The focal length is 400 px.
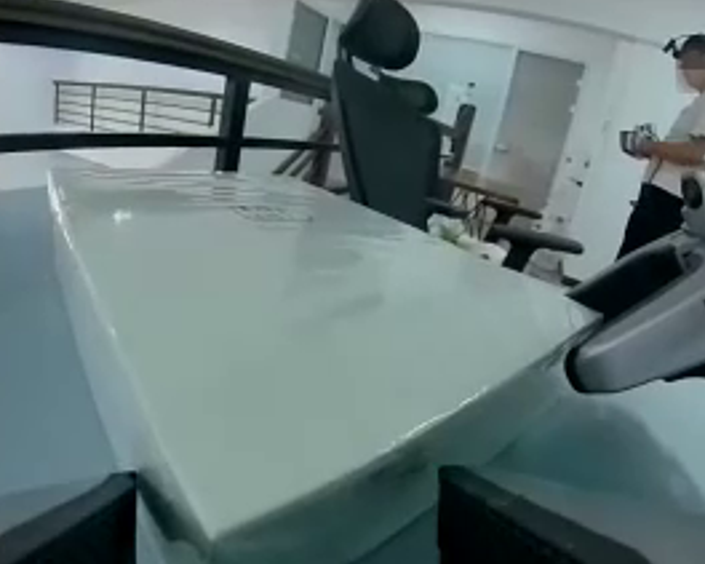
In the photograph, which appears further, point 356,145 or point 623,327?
point 356,145

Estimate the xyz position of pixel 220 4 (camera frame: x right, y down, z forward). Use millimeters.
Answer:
(-1556, -3490, 4247)

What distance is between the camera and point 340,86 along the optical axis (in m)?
0.58

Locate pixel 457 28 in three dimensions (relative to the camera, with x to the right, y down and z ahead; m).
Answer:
(1.432, -3.255, 4.697)

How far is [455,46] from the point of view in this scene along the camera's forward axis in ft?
16.11

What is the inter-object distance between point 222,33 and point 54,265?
531.0cm

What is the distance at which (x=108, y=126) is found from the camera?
18.634 ft

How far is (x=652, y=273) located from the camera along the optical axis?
21.8cm

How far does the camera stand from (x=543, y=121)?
4.92 meters

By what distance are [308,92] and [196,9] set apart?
4672mm

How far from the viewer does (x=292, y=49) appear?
15.028 ft

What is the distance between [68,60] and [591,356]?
27.508 ft

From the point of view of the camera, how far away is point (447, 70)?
5.03 metres

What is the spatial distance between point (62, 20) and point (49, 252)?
0.52 m

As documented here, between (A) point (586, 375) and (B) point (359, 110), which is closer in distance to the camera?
(A) point (586, 375)

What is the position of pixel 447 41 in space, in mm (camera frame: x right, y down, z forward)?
(1329, -3189, 4917)

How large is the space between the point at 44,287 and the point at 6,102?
8140mm

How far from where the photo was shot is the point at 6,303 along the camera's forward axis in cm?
19.9

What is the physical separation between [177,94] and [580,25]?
183.48 inches

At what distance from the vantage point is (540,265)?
13.545ft
